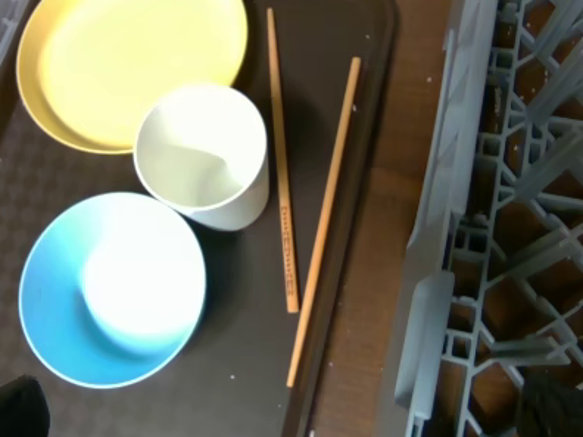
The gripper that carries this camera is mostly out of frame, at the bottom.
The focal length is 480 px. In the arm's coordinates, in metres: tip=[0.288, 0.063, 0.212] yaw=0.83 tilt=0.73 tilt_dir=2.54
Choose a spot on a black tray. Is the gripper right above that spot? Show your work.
Black tray: at (199, 428)
Spot straight below the gripper: (316, 395)
Offset right in the picture ~ -0.075 m
Offset up in the picture ~ -0.021 m
Picture right, in the arm's axes = (cos(yaw), sin(yaw)) = (cos(0.83), sin(0.83)) = (0.675, 0.738)
Picture up, in the arm's axes = (-sin(yaw), cos(yaw)) = (-0.738, 0.675)
Move = offset right * picture right + offset up * picture up = -0.075 * (0.675, 0.738) + (-0.021) * (-0.738, 0.675) = (-0.035, -0.070) m
New position = tip + move = (0.288, 0.063) + (-0.035, -0.070) = (0.253, -0.007) m
Distance to move = sqrt((-0.035)**2 + (-0.070)**2) = 0.078 m
Lined up (within 0.02 m)? 0.078 >= 0.02, so no
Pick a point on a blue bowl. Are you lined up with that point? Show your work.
Blue bowl: at (97, 345)
Spot straight below the gripper: (316, 395)
Offset right in the picture ~ -0.145 m
Offset up in the picture ~ 0.031 m
Picture right, in the arm's axes = (cos(yaw), sin(yaw)) = (cos(0.83), sin(0.83)) = (0.675, 0.738)
Picture up, in the arm's axes = (-sin(yaw), cos(yaw)) = (-0.738, 0.675)
Move = offset right * picture right + offset up * picture up = -0.145 * (0.675, 0.738) + 0.031 * (-0.738, 0.675) = (-0.121, -0.086) m
New position = tip + move = (0.288, 0.063) + (-0.121, -0.086) = (0.167, -0.023) m
Distance to move = sqrt((-0.121)**2 + (-0.086)**2) = 0.148 m
Lined up (within 0.02 m)? 0.148 >= 0.02, so no
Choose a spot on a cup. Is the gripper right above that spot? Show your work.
Cup: at (199, 150)
Spot straight below the gripper: (316, 395)
Offset right in the picture ~ -0.075 m
Offset up in the picture ~ 0.160 m
Picture right, in the arm's axes = (cos(yaw), sin(yaw)) = (cos(0.83), sin(0.83)) = (0.675, 0.738)
Picture up, in the arm's axes = (-sin(yaw), cos(yaw)) = (-0.738, 0.675)
Move = offset right * picture right + offset up * picture up = -0.075 * (0.675, 0.738) + 0.160 * (-0.738, 0.675) = (-0.169, 0.053) m
New position = tip + move = (0.288, 0.063) + (-0.169, 0.053) = (0.119, 0.116) m
Distance to move = sqrt((-0.169)**2 + 0.053**2) = 0.177 m
Lined up (within 0.02 m)? 0.177 >= 0.02, so no
